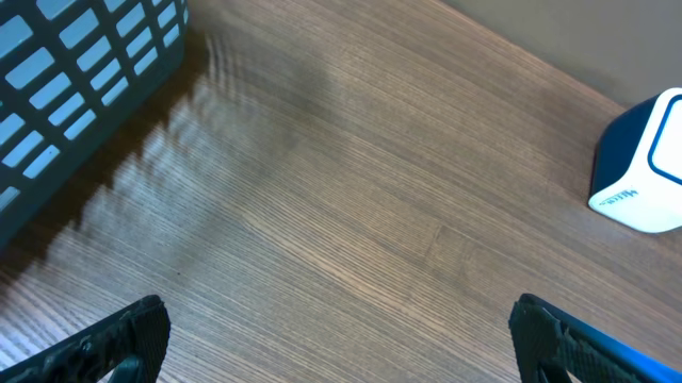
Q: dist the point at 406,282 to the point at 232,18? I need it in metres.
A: approx. 0.336 metres
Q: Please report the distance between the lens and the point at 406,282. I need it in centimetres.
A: approx. 31.3 centimetres
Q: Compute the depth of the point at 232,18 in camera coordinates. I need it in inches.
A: approx. 15.0 inches
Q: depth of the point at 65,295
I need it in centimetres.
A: approx. 26.0 centimetres
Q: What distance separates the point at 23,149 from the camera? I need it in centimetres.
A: approx. 21.9 centimetres
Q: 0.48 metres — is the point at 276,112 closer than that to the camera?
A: yes
